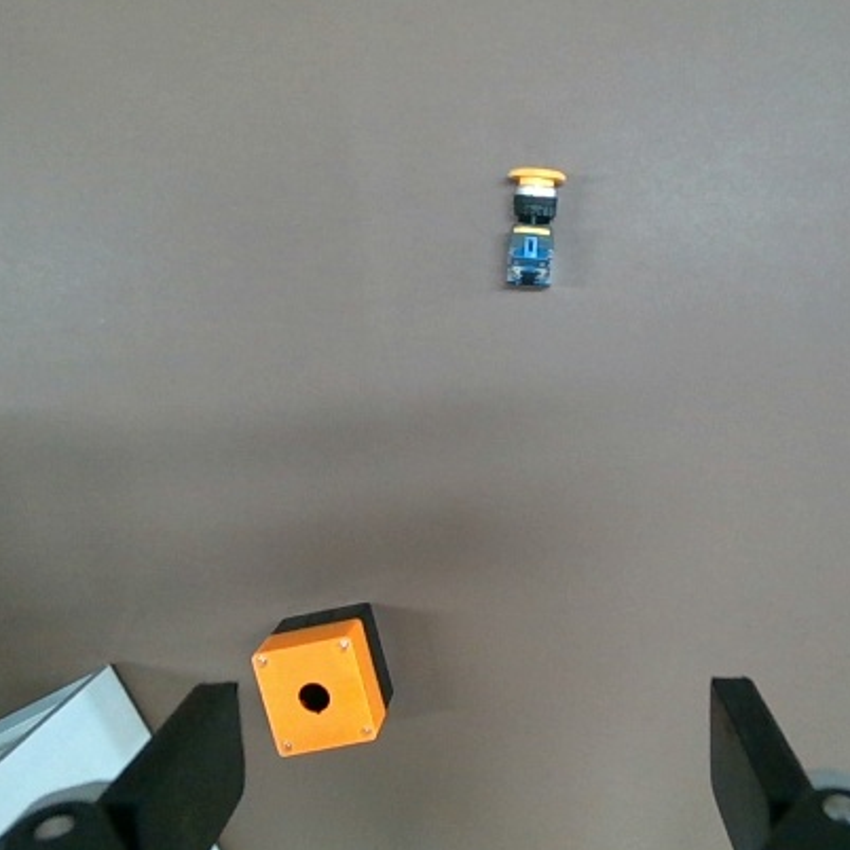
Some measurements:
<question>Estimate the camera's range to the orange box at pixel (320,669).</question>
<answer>roughly 55.7 centimeters</answer>
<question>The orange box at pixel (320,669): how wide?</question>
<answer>roughly 8.7 centimeters</answer>
